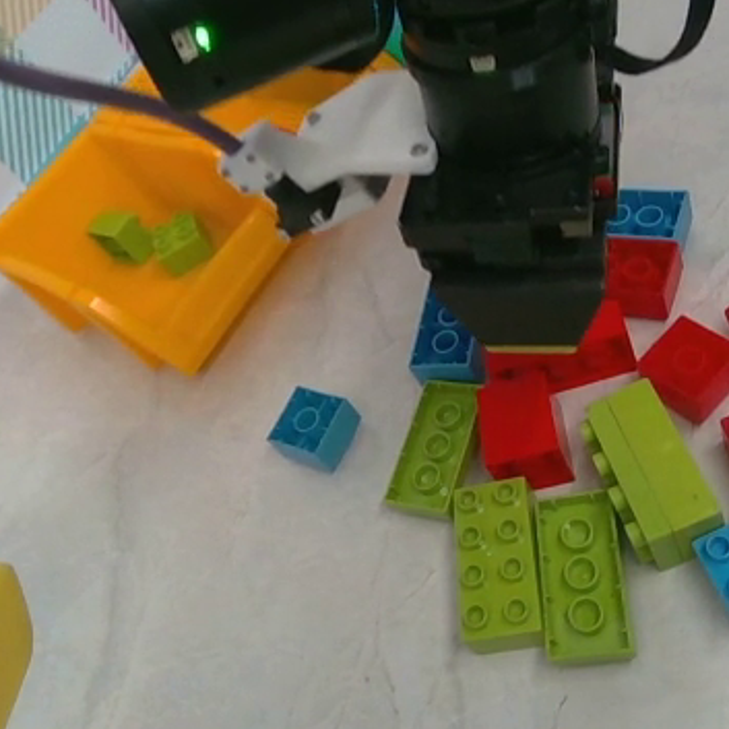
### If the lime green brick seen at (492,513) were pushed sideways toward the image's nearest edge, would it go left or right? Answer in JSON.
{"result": "right"}

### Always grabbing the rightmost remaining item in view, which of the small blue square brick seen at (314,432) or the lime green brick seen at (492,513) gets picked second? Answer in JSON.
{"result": "the small blue square brick"}

